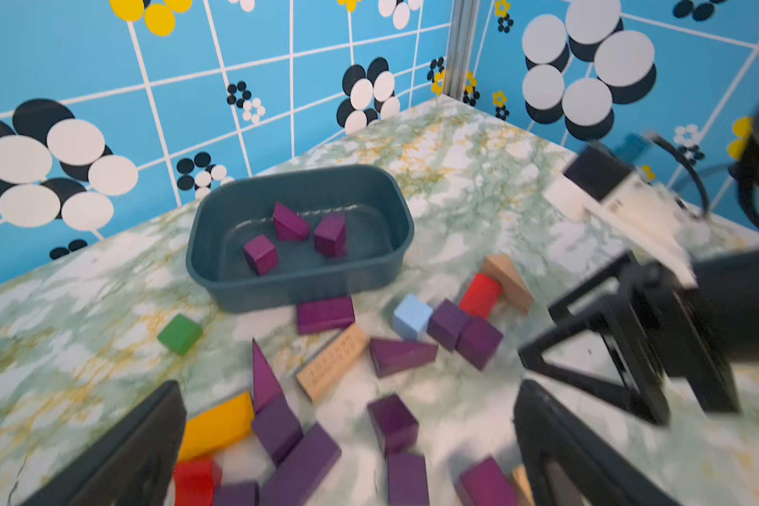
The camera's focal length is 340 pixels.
### In top-left-origin pixel coordinates, would checking whether the y of the yellow block seen at (215, 425) is below the y of the green cube seen at (179, 335) numerically return true?
no

### Which direction, right or left, would a camera pan that heads away from the yellow block seen at (215, 425)?
right

### Splitting the image down the middle and listing items per half, on which half's list, left or right, does the yellow block seen at (215, 425) appear?
left

